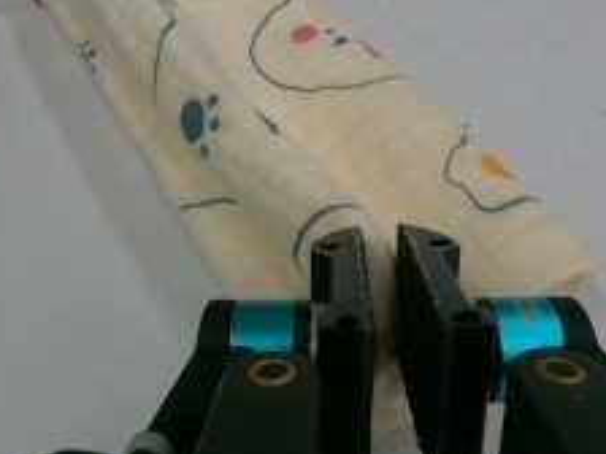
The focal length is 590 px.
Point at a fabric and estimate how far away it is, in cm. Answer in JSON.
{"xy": [325, 128], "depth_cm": 15.6}
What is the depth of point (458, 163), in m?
0.129
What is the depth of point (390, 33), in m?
0.192
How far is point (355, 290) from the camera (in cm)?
8.5
